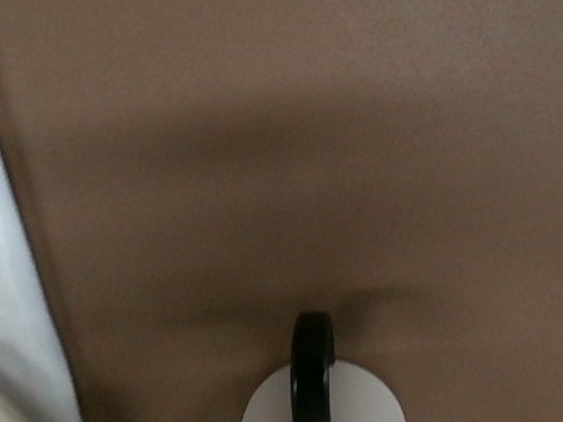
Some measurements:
What's the depth of the spot at (466,356) in this frame? -> 12.8 in
Which is closest to the camera between the spot at (137,406) and the spot at (365,23)? -> The spot at (365,23)
Checking: how far is the spot at (377,179) from my camera right now? -> 12.3 in
